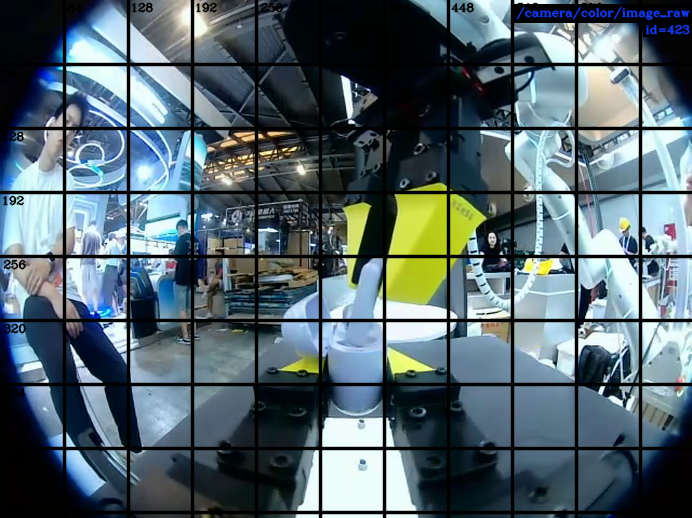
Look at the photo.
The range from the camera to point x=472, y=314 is 1.1m.
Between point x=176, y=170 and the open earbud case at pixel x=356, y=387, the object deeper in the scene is point x=176, y=170.
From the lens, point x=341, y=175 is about 5.6m away.
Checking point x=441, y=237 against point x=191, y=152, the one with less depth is point x=441, y=237.
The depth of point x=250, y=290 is 2.9m.
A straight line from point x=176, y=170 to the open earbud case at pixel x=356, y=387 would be 3.5m long.
